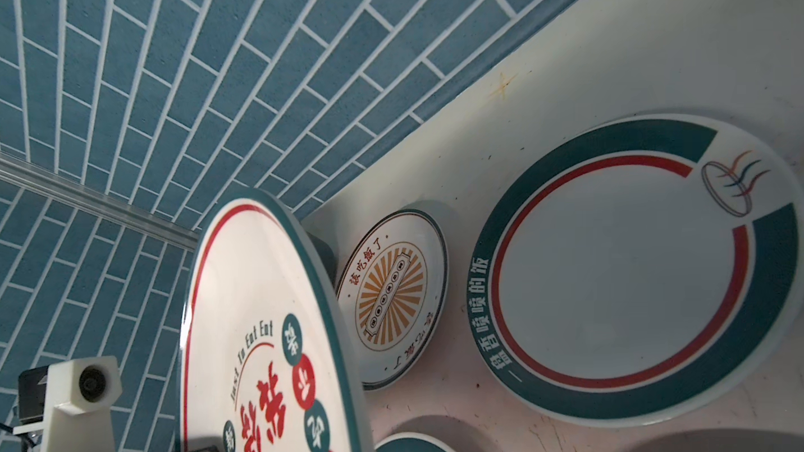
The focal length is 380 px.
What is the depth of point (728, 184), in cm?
20.2
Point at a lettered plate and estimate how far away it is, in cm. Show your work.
Position in the image: (642, 256)
Opposite edges: (574, 138), (706, 402)
Apparent size = sqrt((706 - 574)**2 + (402 - 138)**2) = 295 px
Actual size ~ 17.8 cm
Distance = focal length * actual size / apparent size = 380 * 17.8 / 295 = 22.9 cm
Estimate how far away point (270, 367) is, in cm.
16.0
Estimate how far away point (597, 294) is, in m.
0.243
